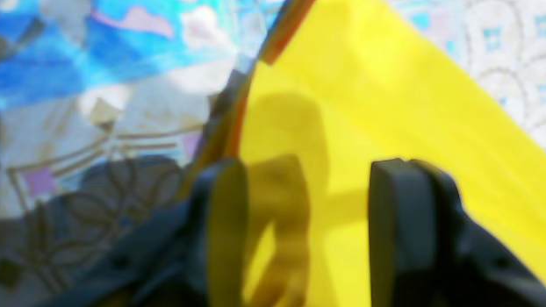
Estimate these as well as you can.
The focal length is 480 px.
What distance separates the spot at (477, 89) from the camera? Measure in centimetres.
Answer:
About 18.1 cm.
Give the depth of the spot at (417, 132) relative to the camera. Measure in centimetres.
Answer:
Its depth is about 17.5 cm.
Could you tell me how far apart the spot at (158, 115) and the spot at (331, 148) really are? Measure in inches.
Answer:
About 2.2 in.
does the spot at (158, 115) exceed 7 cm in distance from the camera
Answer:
Yep
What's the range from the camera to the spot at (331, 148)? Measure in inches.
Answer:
6.2 in from the camera.
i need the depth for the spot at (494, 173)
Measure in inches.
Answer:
It's roughly 7.4 in from the lens.
